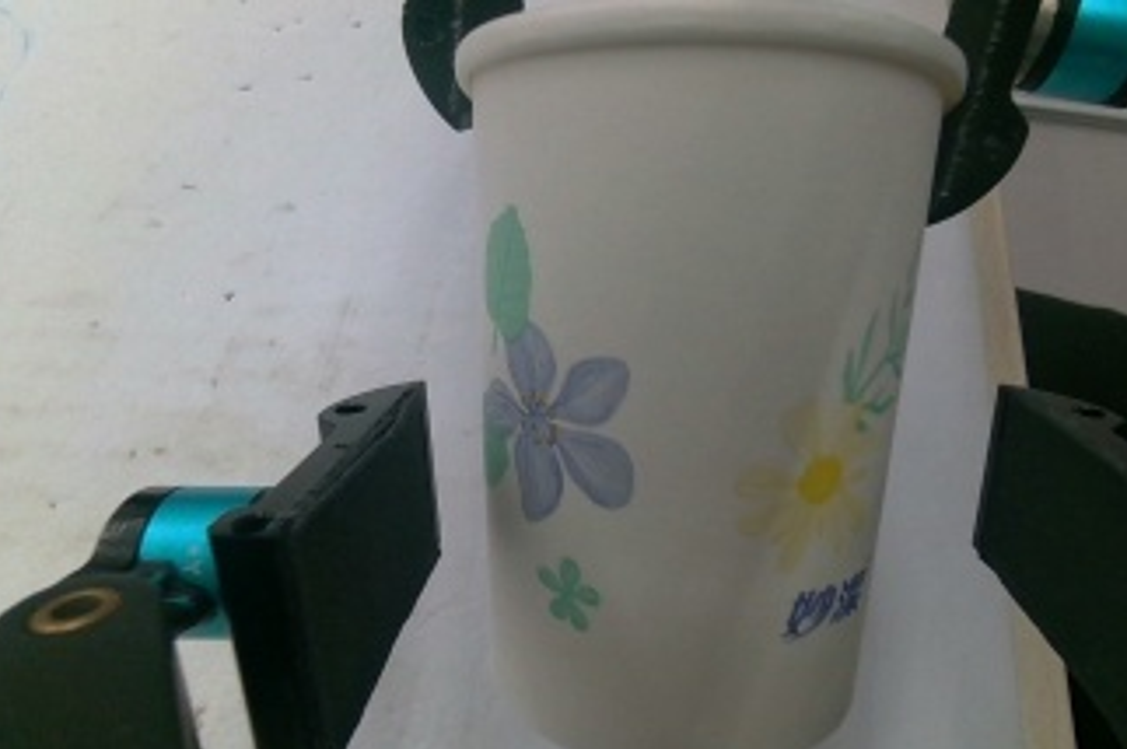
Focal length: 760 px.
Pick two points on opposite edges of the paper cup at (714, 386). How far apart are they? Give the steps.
Physical span: about 4.1 cm
Edges: (491, 386), (897, 386)
Span in pixels = 897 - 491 = 406 px
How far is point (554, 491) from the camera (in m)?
0.076
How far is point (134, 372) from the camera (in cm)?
19.3
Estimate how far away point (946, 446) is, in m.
0.179
